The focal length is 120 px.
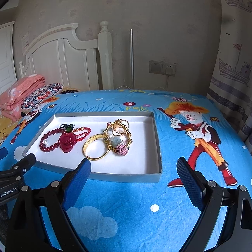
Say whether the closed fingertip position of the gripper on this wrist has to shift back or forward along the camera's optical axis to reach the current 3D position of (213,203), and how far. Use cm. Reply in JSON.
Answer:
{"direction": "back", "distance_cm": 8.4}

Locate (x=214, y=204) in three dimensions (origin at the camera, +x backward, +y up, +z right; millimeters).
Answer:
(-43, -45, 50)

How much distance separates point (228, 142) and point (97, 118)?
1.161 feet

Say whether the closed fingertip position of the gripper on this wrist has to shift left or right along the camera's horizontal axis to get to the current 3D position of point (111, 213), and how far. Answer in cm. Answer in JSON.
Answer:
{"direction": "left", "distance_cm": 3.4}

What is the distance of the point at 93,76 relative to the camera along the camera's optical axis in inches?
32.92

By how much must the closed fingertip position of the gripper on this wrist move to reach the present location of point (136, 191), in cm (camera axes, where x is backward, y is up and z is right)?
(-3.8, -6.3, 0.6)

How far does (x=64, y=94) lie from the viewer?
508mm

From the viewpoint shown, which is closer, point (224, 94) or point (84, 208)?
point (84, 208)

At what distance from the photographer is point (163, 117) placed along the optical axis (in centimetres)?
32.4

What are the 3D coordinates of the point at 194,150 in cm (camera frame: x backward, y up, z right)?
(-21.9, -5.3, 14.4)

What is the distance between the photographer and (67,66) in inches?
33.54

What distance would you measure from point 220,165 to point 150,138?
0.167 m

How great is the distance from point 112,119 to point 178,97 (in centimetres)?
29.6

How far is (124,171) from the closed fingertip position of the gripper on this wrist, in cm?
7.9

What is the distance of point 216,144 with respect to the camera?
0.224 meters

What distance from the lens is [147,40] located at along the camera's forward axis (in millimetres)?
610

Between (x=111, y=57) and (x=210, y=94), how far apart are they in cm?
67.4

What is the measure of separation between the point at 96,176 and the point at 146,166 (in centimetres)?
8.7

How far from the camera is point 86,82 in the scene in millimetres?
885

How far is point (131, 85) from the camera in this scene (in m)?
0.751

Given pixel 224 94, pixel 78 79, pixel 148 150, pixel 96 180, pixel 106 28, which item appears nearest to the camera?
pixel 96 180

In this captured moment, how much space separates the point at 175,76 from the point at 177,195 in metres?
0.730

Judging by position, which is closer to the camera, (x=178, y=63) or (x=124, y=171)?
(x=124, y=171)

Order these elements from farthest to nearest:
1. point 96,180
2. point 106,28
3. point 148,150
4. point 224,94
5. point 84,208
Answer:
1. point 106,28
2. point 224,94
3. point 148,150
4. point 96,180
5. point 84,208

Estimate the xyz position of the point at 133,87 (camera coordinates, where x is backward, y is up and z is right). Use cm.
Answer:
(-75.3, 25.4, 4.9)

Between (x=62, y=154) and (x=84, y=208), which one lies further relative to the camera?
(x=62, y=154)

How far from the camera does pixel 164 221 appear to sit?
121mm
